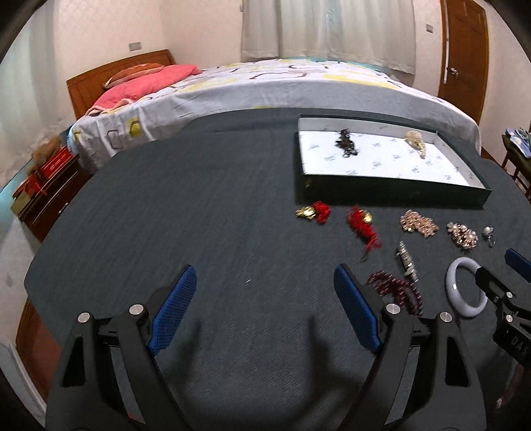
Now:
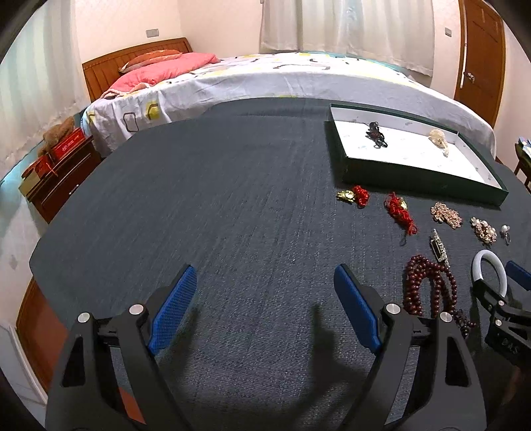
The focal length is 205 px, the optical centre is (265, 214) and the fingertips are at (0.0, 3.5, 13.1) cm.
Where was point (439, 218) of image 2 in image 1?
[409, 228]
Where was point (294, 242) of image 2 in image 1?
[249, 263]
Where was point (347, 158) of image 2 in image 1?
[305, 175]
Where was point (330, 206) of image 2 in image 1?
[289, 224]
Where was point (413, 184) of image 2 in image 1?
[380, 194]
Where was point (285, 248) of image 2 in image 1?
[241, 269]
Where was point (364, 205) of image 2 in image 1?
[324, 221]
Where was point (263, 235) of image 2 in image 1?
[221, 258]
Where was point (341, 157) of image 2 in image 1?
[301, 173]
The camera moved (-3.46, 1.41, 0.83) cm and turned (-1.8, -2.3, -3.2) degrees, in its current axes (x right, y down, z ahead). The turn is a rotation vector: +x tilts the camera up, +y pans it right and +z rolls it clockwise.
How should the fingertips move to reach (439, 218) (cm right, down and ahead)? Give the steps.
In image 1: (409, 228)
Lens distortion: too large to triangulate
Depth by eye ≈ 17.5 cm
Right of the camera ≈ 20.3 cm
Down from the camera ≈ 0.5 cm
From the fingertips = (right, down, depth) - fingertips = (20.3, 0.5, 17.5) - (0.0, 3.5, 13.1) = (20.3, -3.0, 4.4) cm
Between the fingers? no
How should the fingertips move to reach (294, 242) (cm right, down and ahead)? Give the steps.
In image 1: (249, 263)
Lens distortion: small
Without the rotation = (249, 263) rotated by (1.8, 2.3, 3.2) degrees = (255, 255)
Disparity in x = 255 - 294 = -39 px
Pixels from centre = 255 - 265 = -10 px
Depth = (focal length × move right - pixels from centre × move ahead) / disparity = (205 × (-3.46) - (-10) × 0.83) / (-39) = (-709.3 - (-8.3)) / (-39) = -701 / (-39) = 18.0 cm
Right of the camera = (x - centre x) × depth / focal length = (294 - 265) × 18.0 / 205 = 2.5 cm
Down from the camera = (y - centre y) × depth / focal length = (242 - 214) × 18.0 / 205 = 2.5 cm
From the fingertips = (right, down, depth) - fingertips = (2.5, 2.5, 18.0) - (0.0, 3.5, 13.1) = (2.5, -1.0, 4.9) cm
Between the fingers? no
